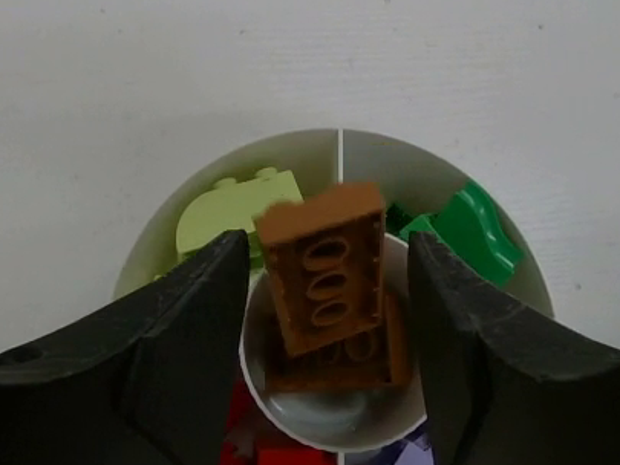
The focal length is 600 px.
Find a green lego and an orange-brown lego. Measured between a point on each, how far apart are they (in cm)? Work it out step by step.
Green lego: at (228, 207), depth ≈ 20.6 cm
Orange-brown lego: at (320, 242), depth ≈ 14.0 cm
Difference in the image plane ≈ 3.5 cm
Depth difference = 20.6 − 14.0 = 6.6 cm
Straight-line distance = √(difference in the image plane² + depth difference²) = √(3.5² + 6.6²) = 7.5 cm
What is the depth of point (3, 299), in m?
0.269
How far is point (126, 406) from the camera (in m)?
0.073
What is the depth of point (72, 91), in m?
0.306
